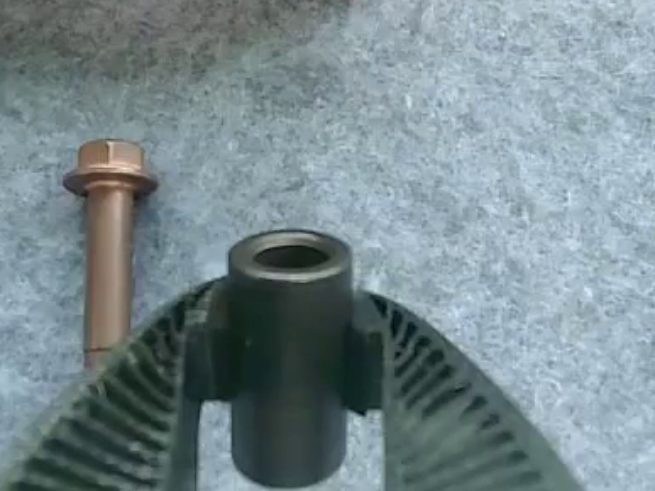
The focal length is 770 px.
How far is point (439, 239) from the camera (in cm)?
18.1
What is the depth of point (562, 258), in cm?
18.1
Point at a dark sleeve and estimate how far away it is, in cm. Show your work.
Location: (286, 344)
Endpoints: (269, 484), (285, 231)
Span in the image = sqrt((285 - 269)^2 + (484 - 231)^2) = 254 px
Actual span: about 3.8 cm
Distance = focal length * actual span / span in the image = 770 * 3.8 / 254 = 11.5 cm
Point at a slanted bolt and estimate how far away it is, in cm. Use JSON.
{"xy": [110, 242], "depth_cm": 16.7}
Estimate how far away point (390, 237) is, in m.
0.180
